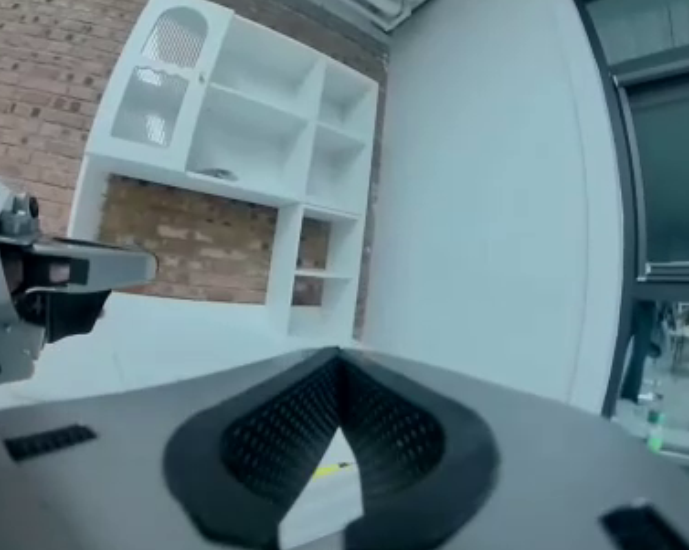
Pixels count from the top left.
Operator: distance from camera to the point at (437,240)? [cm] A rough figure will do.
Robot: Somewhere near 112 cm.
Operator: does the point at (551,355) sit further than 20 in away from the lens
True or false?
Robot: true
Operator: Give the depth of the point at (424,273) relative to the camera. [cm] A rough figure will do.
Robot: Looks like 118 cm.
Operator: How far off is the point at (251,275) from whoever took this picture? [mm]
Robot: Roughly 1151 mm from the viewpoint.
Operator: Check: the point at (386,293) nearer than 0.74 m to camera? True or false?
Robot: false
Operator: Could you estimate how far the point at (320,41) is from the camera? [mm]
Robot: Estimated at 1135 mm.
